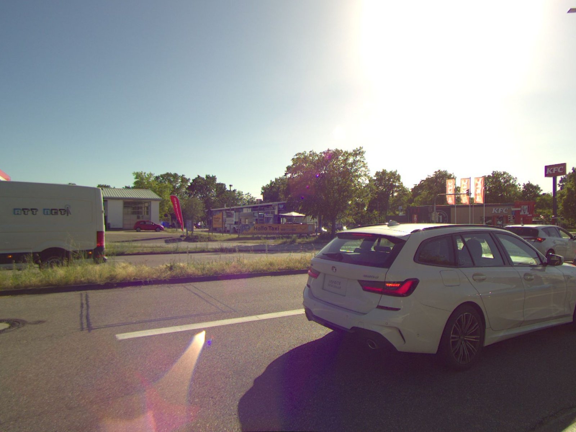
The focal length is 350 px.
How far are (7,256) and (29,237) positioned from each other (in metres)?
0.64

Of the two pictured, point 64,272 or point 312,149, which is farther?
point 312,149

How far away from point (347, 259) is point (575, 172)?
7352 cm

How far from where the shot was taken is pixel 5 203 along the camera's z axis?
903 centimetres

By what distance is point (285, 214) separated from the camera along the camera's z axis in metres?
45.4

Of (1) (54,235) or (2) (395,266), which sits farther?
(1) (54,235)

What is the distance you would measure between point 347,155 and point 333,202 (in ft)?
14.5

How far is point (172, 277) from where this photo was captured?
8.26 metres

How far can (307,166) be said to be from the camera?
104ft

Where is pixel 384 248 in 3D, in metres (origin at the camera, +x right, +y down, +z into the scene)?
(0.99, 0.32, 3.64)

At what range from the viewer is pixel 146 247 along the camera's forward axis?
66.9ft

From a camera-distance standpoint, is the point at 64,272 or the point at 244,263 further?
the point at 244,263

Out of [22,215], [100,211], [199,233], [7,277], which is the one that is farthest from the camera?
[199,233]

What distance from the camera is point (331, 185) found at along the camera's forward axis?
109 feet

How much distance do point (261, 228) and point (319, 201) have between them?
6.74 metres

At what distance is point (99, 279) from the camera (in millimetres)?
7596

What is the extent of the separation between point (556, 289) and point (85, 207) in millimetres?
10707

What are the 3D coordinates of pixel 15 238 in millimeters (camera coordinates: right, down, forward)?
(-6993, 543, 9047)

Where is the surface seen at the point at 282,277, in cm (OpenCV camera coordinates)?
(-13, 151, 902)

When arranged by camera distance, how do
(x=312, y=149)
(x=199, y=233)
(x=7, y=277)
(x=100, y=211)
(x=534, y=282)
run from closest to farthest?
(x=534, y=282), (x=7, y=277), (x=100, y=211), (x=199, y=233), (x=312, y=149)

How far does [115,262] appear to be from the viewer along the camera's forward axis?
848 centimetres

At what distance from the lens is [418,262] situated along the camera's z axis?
139 inches

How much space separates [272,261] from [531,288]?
677cm
